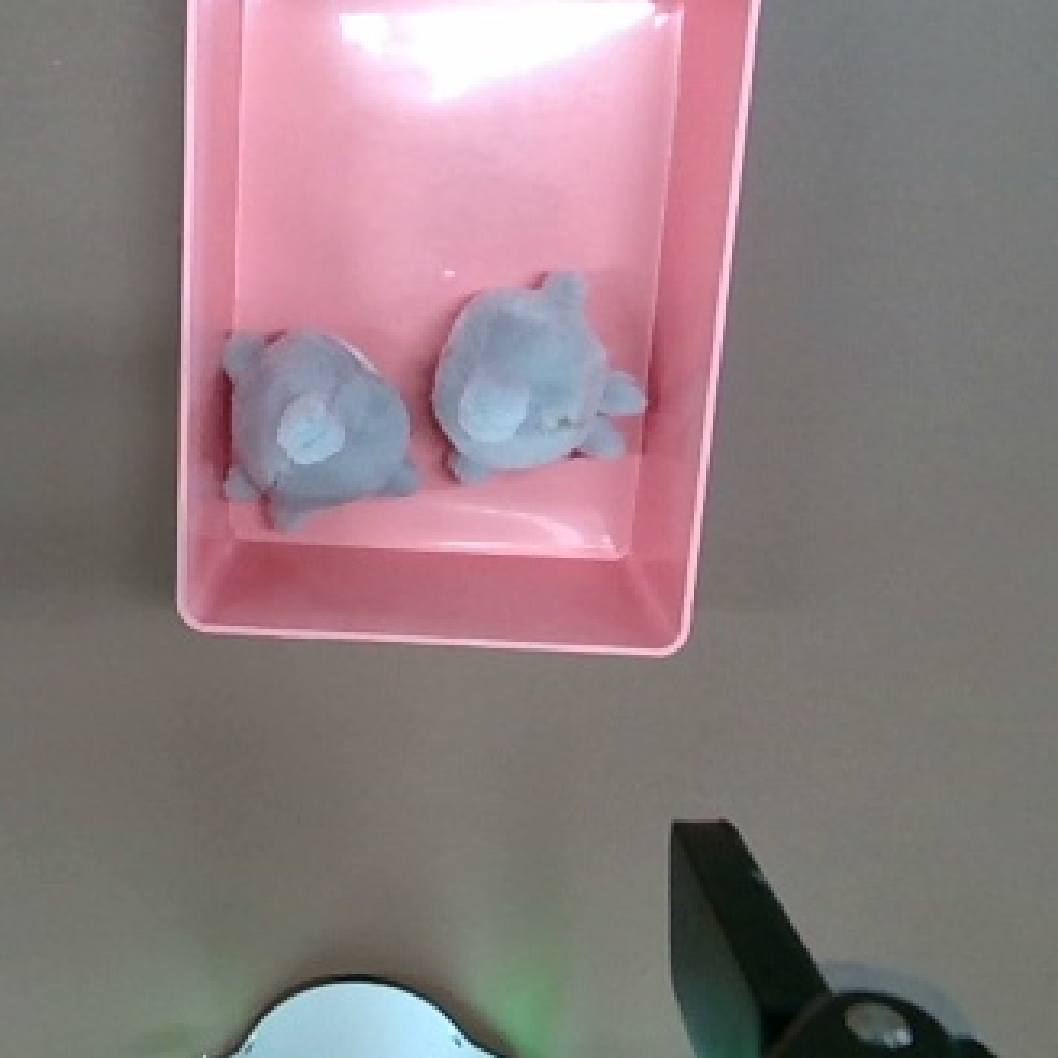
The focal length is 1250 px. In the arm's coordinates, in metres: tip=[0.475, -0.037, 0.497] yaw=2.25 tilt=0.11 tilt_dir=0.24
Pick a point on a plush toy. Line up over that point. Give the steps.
Plush toy: pixel (524, 385)
Where the gripper would land: (397, 304)
Offset right in the picture ≈ 0.062 m
Offset up in the picture ≈ -0.028 m
Picture right, in the arm's axes = (cos(yaw), sin(yaw)) = (cos(2.25), sin(2.25)) = (-0.628, 0.778)
Picture up, in the arm's axes = (-sin(yaw), cos(yaw)) = (-0.778, -0.628)
Move = offset right * picture right + offset up * picture up = 0.062 * (-0.628, 0.778) + (-0.028) * (-0.778, -0.628) = (-0.017, 0.066) m
Goal = tip + move = (0.475, -0.037) + (-0.017, 0.066) = (0.458, 0.029) m
Distance to move = sqrt((-0.017)^2 + 0.066^2) = 0.068 m
Lined up already (within 0.02 m)? 0.068 >= 0.02, so no
